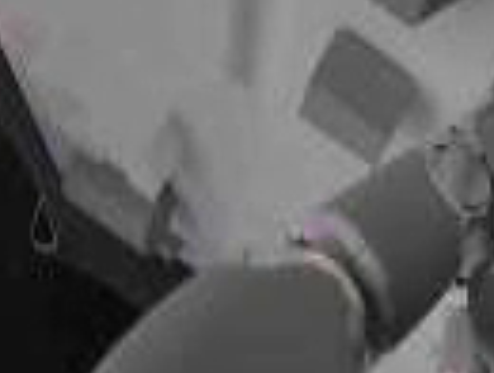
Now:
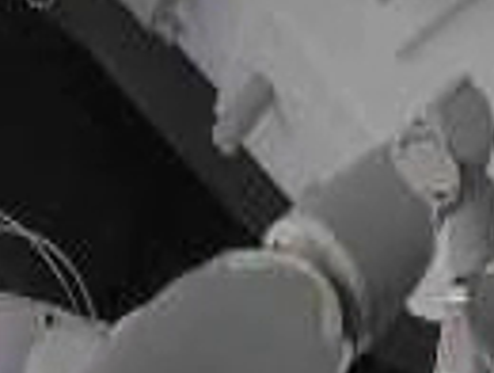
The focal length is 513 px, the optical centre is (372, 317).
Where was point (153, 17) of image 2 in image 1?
[149, 241]
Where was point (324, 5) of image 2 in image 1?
[315, 186]
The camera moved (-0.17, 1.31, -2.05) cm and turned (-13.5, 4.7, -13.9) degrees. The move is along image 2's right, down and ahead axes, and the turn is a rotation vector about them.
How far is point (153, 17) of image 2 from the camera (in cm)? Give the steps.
Match in image 1: (149, 241)
Lens distortion: too large to triangulate
Estimated depth: about 25.9 cm
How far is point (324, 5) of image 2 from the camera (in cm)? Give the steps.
Match in image 1: (315, 186)
Lens distortion: too large to triangulate
Estimated depth: about 19.3 cm
